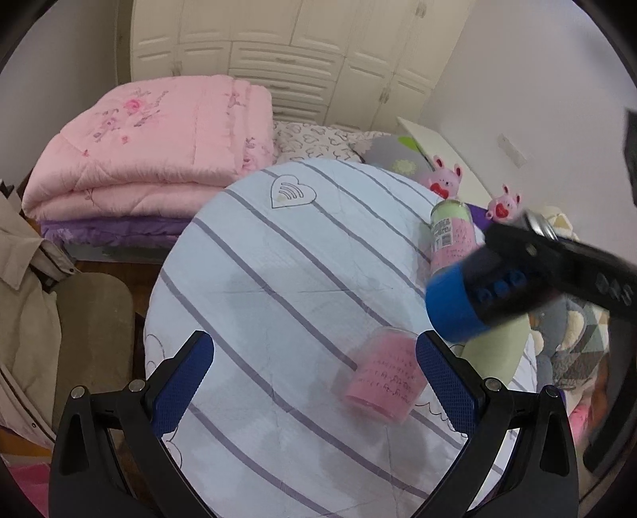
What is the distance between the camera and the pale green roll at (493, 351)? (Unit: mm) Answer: 184 mm, roughly.
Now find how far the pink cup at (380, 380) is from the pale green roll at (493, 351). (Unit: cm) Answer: It comes to 13.5 cm.
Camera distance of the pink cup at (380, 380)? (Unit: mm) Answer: Around 156 mm.
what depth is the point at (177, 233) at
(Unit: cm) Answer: About 68.7 cm.
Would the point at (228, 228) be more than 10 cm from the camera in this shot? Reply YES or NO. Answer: YES.
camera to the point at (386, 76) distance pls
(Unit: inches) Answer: Roughly 54.2 in.
